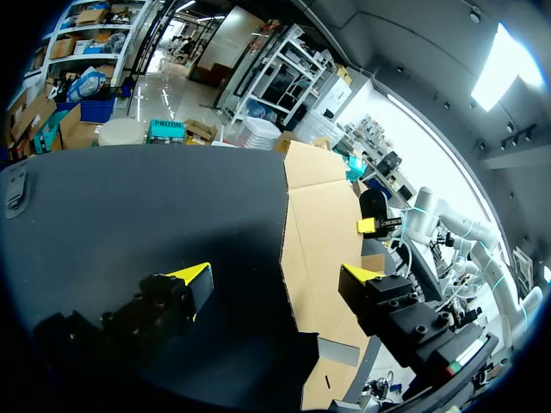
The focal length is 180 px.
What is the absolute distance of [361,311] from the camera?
0.073 meters

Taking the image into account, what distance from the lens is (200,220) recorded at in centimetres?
28.1

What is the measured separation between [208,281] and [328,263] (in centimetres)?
14.0

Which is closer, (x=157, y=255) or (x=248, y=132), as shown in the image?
(x=157, y=255)

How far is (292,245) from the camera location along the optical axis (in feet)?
0.505

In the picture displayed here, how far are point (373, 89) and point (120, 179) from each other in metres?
5.881

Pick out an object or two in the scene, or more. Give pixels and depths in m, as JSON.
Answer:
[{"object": "cardboard", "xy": [323, 233], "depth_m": 0.196}]

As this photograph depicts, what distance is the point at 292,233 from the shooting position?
0.515ft

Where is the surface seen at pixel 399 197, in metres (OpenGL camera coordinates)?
(2.873, 0.111, -3.559)

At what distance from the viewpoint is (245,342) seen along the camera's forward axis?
0.589 feet

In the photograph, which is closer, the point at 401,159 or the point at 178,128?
the point at 178,128

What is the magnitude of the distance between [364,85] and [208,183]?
203.59 inches

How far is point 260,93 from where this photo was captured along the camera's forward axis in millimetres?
2599

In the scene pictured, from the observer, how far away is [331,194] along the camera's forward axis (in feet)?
0.761

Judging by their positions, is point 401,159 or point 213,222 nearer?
point 213,222

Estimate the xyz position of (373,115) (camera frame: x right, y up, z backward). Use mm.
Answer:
(2720, 2450, -4208)

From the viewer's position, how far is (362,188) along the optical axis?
1.479 metres

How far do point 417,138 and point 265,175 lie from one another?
16.578 feet
